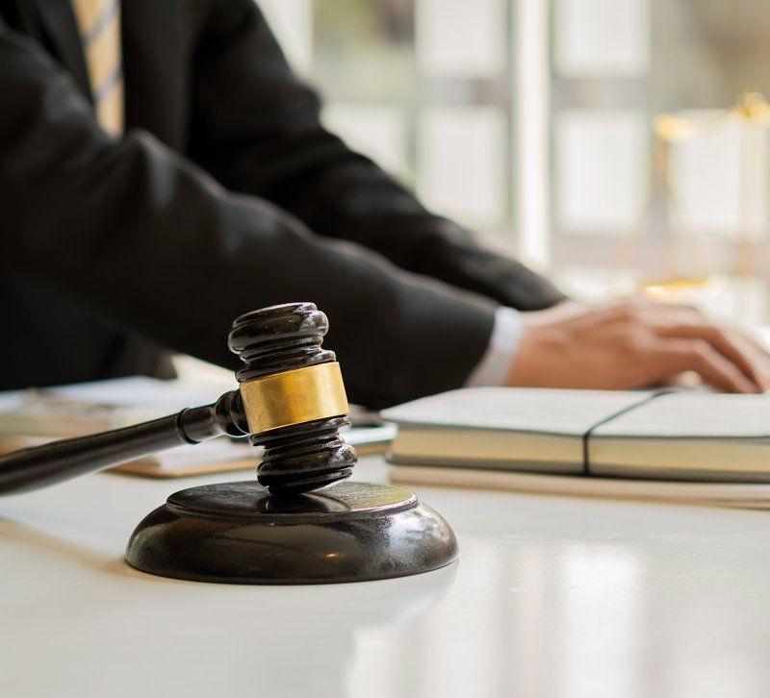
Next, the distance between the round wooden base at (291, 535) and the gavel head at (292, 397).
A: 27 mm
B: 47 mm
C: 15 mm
B: 47 mm

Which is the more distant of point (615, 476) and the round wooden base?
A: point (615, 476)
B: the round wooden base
A: point (615, 476)

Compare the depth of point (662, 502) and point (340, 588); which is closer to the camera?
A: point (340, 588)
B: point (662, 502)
A: point (340, 588)

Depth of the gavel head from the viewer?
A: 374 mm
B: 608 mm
B: 608 mm

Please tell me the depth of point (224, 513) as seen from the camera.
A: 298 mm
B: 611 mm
B: 611 mm

